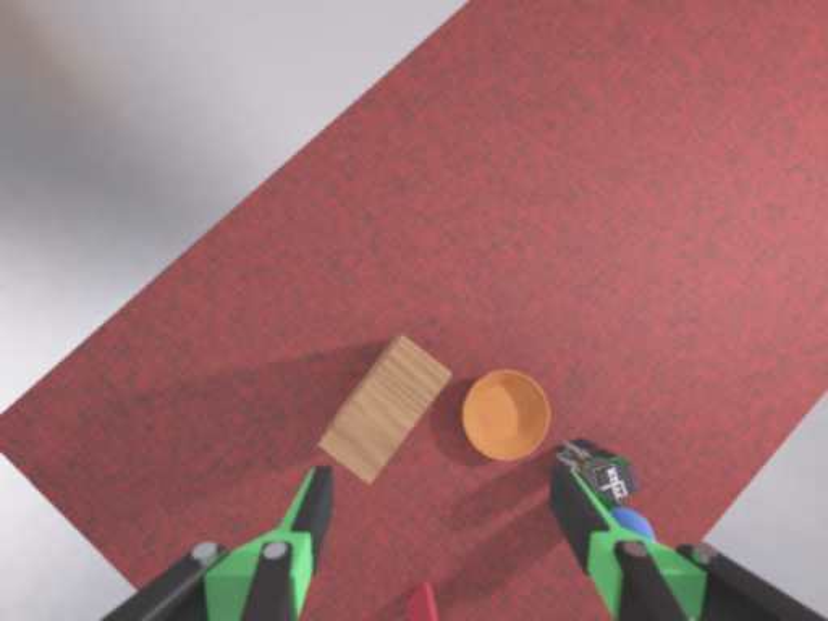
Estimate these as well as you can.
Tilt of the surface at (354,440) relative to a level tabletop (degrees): 0
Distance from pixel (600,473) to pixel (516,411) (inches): 5.2
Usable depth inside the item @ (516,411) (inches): 1.0
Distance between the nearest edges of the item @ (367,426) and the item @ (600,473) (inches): 8.2
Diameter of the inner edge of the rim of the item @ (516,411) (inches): 4.4
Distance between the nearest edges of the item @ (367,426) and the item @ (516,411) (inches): 2.4
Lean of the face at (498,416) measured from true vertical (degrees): 90
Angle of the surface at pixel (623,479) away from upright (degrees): 90
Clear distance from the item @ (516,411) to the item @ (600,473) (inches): 1.3
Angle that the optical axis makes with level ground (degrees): 84
